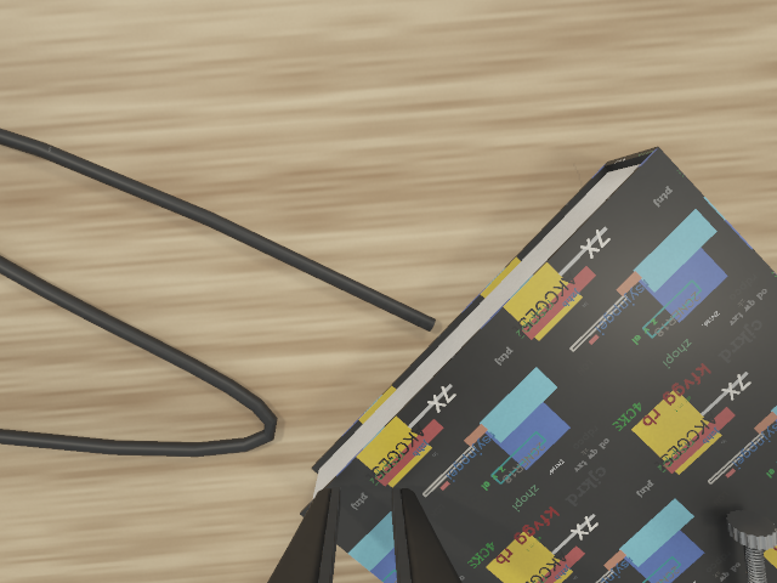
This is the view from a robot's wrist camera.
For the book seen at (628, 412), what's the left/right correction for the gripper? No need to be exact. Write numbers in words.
right three inches
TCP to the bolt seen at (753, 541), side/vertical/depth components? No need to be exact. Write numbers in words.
right four inches, down zero inches, back zero inches
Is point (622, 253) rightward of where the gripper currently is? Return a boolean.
true
